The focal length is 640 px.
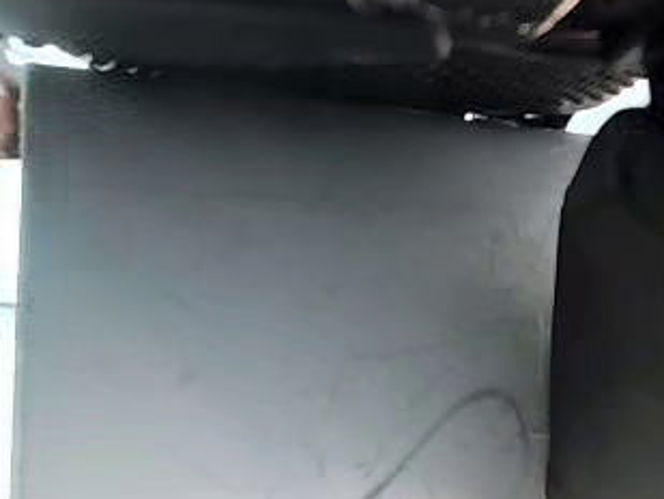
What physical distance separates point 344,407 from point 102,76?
0.157ft

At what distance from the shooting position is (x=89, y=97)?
0.075m

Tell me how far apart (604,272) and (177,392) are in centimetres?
4.7

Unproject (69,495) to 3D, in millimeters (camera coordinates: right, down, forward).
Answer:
(-28, 27, 69)

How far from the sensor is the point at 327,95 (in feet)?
0.254

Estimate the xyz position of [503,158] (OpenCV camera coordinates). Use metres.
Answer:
(0.023, -0.012, 0.084)

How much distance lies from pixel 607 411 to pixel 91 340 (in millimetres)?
55

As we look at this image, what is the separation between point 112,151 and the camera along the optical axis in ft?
0.245

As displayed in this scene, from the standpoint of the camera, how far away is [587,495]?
0.216 feet

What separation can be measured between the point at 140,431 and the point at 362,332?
2.7 centimetres

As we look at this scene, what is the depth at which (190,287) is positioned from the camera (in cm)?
7.4

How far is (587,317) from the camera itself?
2.54 inches

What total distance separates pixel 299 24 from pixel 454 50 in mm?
16

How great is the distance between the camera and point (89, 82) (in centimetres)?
7.6

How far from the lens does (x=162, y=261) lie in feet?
0.242

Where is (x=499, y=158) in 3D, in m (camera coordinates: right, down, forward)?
(0.023, -0.012, 0.084)

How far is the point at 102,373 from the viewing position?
0.071 metres
